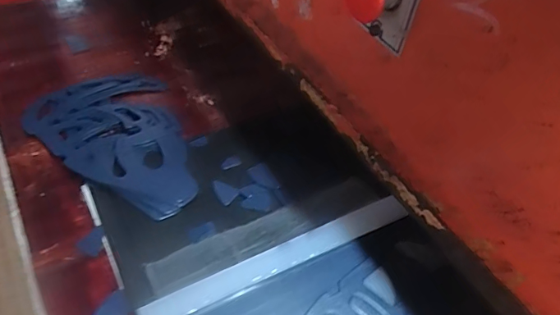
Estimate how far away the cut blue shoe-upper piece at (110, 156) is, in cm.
50.7
